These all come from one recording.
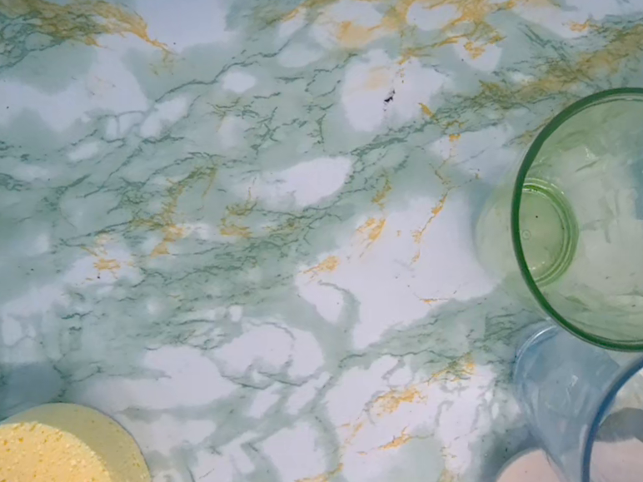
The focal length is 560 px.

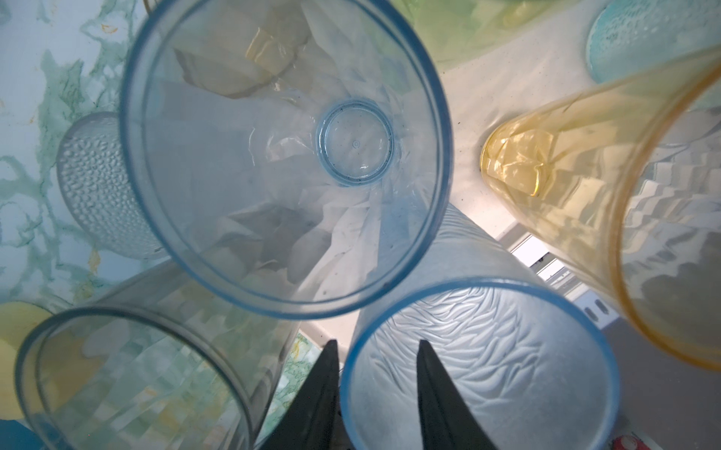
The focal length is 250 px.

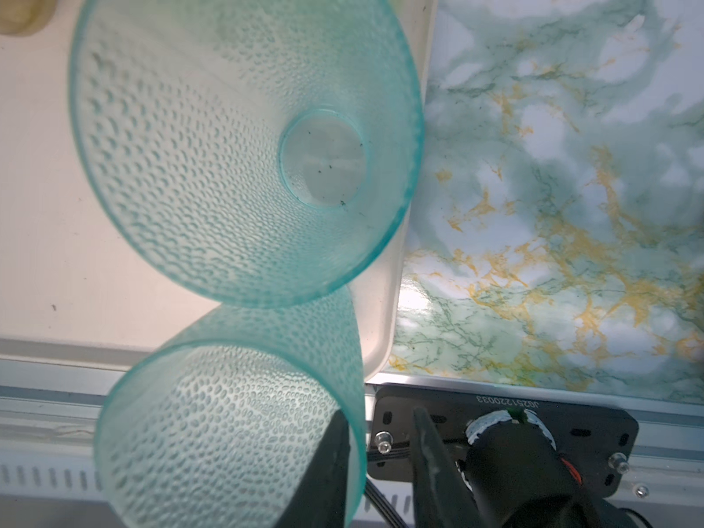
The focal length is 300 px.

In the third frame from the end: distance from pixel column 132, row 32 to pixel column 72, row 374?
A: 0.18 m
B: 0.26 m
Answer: A
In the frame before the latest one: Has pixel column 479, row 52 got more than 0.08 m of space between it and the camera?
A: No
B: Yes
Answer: B
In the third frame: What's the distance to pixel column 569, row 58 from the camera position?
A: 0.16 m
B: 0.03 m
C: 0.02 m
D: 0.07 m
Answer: A
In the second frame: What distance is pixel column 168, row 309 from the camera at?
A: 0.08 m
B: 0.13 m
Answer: A
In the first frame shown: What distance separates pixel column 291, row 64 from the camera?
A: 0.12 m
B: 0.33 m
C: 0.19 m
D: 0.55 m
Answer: B
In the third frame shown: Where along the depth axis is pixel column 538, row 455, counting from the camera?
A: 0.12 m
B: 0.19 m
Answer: B
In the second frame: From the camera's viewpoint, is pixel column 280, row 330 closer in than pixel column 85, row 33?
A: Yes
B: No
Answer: A
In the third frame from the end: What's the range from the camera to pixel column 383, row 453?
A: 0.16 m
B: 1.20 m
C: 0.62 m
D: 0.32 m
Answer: D
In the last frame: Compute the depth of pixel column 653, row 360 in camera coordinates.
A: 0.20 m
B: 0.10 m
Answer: A
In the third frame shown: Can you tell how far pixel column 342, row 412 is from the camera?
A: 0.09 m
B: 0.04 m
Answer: A
